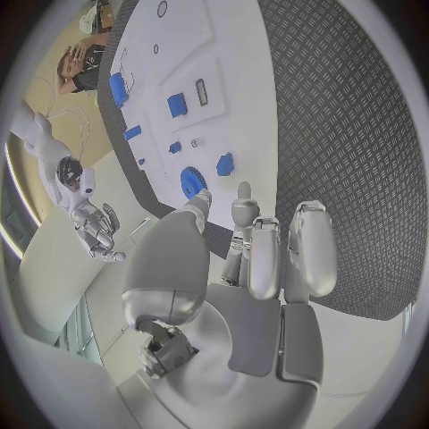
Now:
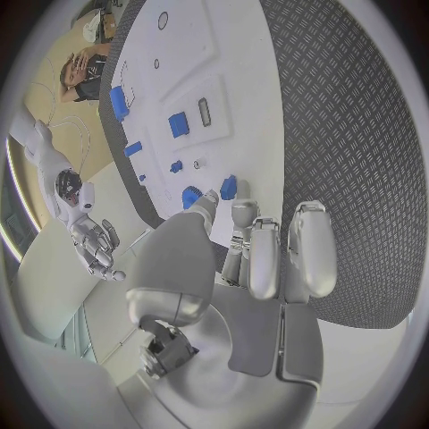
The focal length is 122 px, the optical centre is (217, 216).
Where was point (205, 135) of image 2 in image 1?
[202, 114]
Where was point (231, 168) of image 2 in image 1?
[228, 145]
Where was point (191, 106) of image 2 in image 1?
[189, 87]
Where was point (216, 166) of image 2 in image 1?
[213, 145]
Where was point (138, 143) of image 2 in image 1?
[138, 127]
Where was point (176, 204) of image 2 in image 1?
[175, 186]
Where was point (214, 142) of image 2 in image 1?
[211, 121]
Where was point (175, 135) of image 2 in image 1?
[174, 115]
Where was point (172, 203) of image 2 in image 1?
[171, 185]
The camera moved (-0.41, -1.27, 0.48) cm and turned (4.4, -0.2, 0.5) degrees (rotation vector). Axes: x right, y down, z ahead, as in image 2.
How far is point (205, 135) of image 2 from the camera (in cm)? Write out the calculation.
Same point in image 1: (202, 114)
Lens distortion: too large to triangulate
Depth ≈ 12.8 cm
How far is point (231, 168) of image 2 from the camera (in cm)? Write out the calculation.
Same point in image 1: (228, 145)
Lens distortion: too large to triangulate
Depth ≈ 14.1 cm
